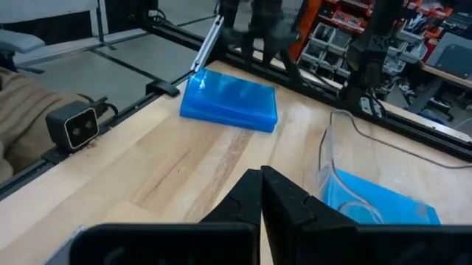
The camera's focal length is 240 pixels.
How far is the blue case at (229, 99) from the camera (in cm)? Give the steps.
Actual size ≈ 17.2 cm
Edges: (186, 91), (275, 108)
Apparent size = √((275 - 186)² + (108 - 91)²) = 91 px
Depth = focal length × actual size / apparent size = 240 × 17.2 / 91 = 45.4 cm
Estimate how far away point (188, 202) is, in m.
0.284
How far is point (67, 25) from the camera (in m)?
2.026
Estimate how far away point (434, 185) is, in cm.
44.6
